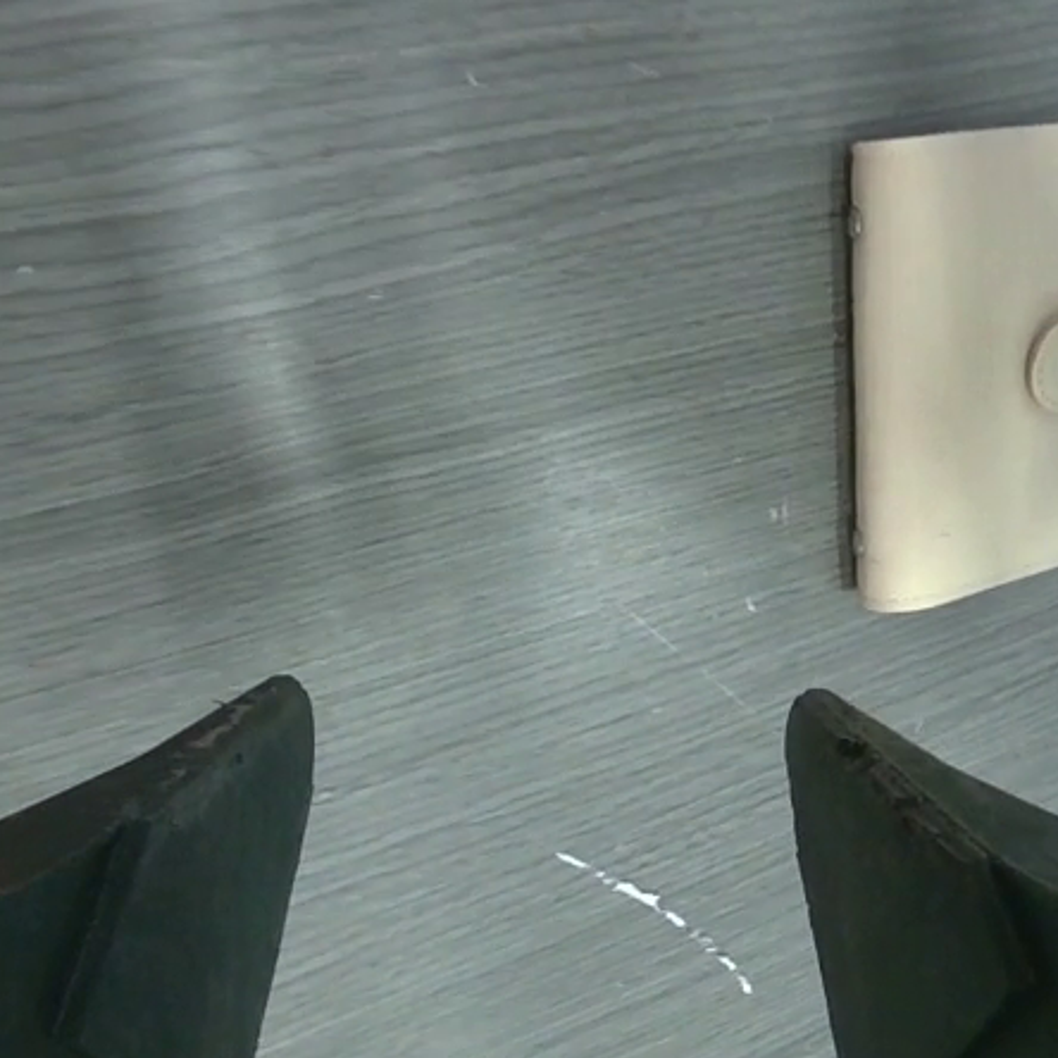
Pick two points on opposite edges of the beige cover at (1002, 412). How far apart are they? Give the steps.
Real size ~ 10.2 cm
Edge pixels: (998, 129), (1005, 581)
Size in the image = sqrt((1005 - 998)**2 + (581 - 129)**2) = 452 px
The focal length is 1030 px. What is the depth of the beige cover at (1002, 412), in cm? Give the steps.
Depth = focal length * real size / size in the image = 1030 * 10.2 / 452 = 23.2 cm
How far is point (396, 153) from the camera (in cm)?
18.4
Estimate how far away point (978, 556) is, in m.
0.243
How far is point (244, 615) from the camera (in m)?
0.197
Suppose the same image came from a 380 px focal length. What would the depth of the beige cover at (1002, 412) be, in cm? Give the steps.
Depth = focal length * real size / size in the image = 380 * 10.2 / 452 = 8.6 cm
